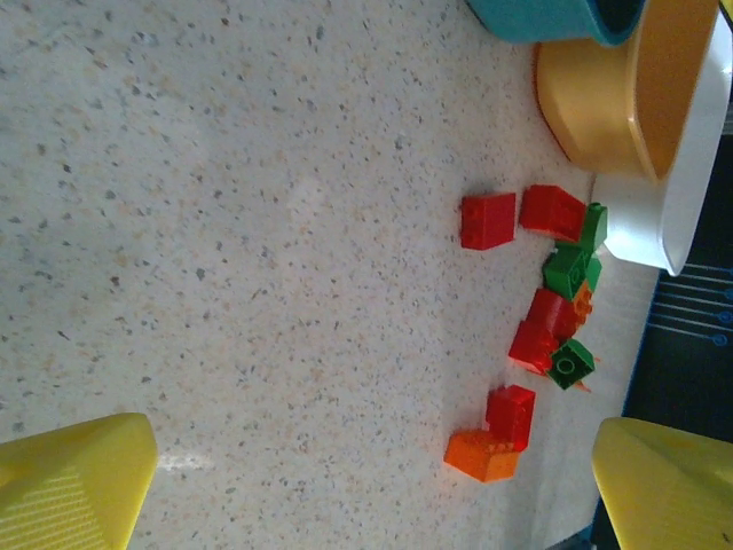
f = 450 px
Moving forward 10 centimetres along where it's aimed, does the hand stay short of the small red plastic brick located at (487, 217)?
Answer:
yep
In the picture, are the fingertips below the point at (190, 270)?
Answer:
Yep.
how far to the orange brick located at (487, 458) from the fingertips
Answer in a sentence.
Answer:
Distance is 22.5 centimetres.
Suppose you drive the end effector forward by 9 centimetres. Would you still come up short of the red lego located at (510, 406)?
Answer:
yep
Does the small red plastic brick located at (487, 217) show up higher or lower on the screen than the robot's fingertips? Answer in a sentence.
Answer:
The small red plastic brick located at (487, 217) is higher in the photo.
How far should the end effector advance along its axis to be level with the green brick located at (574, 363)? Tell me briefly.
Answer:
22.7 centimetres more.
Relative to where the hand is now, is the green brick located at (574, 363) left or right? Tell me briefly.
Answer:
Going by the photo, right.
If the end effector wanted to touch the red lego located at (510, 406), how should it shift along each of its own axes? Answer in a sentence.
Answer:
Shift 10.0 centimetres right, 16.0 centimetres down and 17.9 centimetres forward.
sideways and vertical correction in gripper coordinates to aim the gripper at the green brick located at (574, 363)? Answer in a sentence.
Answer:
Shift 16.5 centimetres right and 15.8 centimetres down.
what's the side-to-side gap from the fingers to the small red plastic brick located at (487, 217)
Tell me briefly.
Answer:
Something like 6.6 centimetres right.
